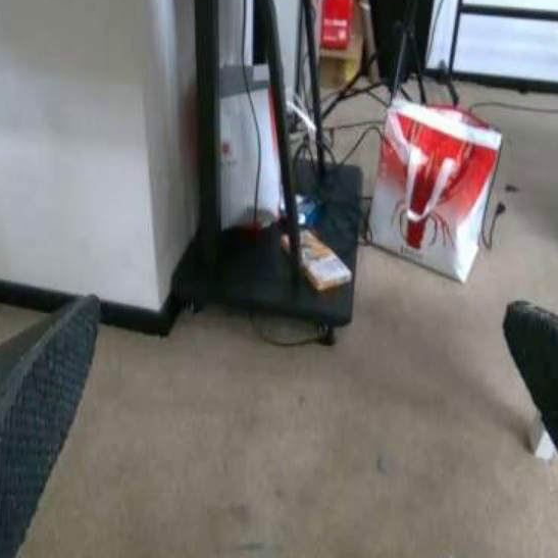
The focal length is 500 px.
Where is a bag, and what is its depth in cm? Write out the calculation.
Pixel: (438, 164)
Endpoints: (378, 177), (486, 201)
Apparent size = sqrt((486 - 378)^2 + (201 - 177)^2) = 111 px
Physical size ≈ 27.8 cm
Depth = focal length * physical size / apparent size = 500 * 27.8 / 111 = 125.2 cm
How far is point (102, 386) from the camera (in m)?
1.018
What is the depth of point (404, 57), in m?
2.659
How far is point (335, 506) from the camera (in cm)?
84.1
